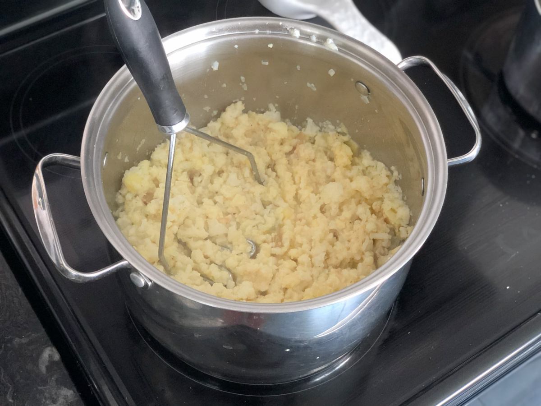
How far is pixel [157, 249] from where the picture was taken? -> Pixel [157, 249] sits about 55.3 cm away.
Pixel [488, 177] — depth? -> That's 64.2 cm.
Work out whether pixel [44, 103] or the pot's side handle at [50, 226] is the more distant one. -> Pixel [44, 103] is farther.
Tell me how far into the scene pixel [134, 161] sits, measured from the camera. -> 60.6 cm or so.
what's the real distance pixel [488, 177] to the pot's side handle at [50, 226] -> Straight line: 37.4 cm.
